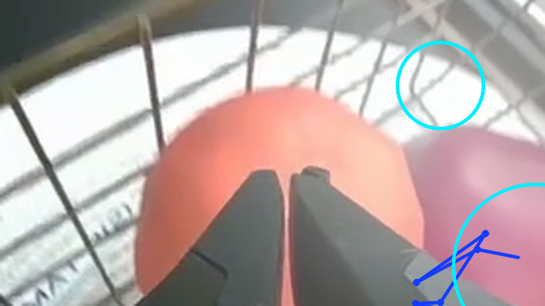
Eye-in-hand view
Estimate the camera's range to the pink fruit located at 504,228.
176mm
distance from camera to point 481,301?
67mm
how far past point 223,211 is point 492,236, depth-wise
86mm
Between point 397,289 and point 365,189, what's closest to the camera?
Point 397,289
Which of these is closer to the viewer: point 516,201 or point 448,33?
Point 516,201
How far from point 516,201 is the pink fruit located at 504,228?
10mm
